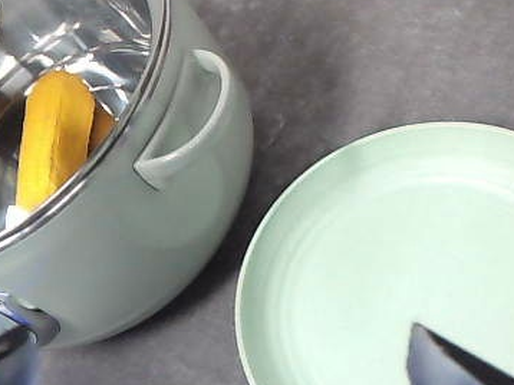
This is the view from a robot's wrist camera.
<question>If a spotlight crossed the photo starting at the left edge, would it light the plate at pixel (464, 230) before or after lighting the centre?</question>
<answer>after</answer>
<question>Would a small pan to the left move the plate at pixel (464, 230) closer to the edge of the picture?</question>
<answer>yes</answer>
